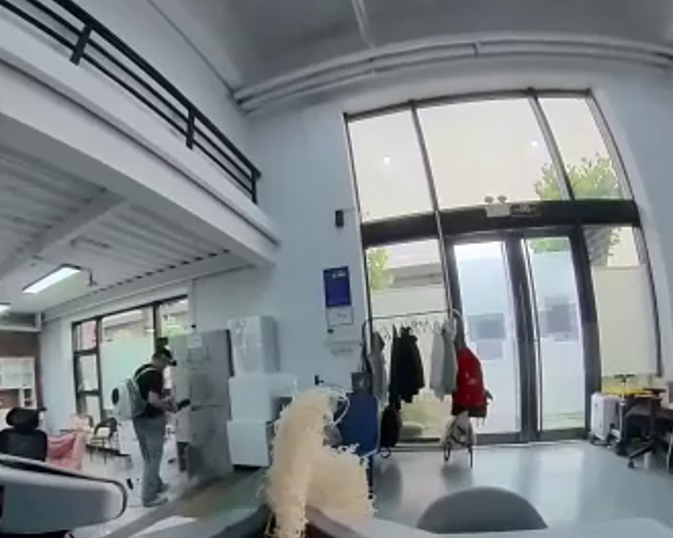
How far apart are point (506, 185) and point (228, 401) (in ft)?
14.113

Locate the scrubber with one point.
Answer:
(293,467)

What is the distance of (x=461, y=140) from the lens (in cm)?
418.8

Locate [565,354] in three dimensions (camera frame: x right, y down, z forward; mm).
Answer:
(2677, 824, 3124)

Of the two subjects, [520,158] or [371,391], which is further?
[520,158]

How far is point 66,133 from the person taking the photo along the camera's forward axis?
135.1 centimetres

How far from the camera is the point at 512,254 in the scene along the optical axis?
3.596 metres

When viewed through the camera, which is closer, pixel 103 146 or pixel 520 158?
pixel 103 146

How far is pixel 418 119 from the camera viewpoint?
441.5 centimetres

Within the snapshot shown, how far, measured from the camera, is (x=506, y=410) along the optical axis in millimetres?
3113

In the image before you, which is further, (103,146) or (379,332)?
(379,332)

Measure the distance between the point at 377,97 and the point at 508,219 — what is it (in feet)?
7.945

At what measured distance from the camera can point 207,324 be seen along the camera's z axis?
378.0 cm

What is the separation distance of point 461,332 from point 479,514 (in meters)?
2.957

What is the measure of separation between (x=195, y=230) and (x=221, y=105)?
7.315 feet

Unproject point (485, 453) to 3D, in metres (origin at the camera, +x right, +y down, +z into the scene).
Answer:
(1.714, 1.888, 2.842)

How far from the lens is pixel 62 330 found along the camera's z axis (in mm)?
4149

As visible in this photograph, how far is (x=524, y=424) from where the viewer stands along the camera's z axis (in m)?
3.002
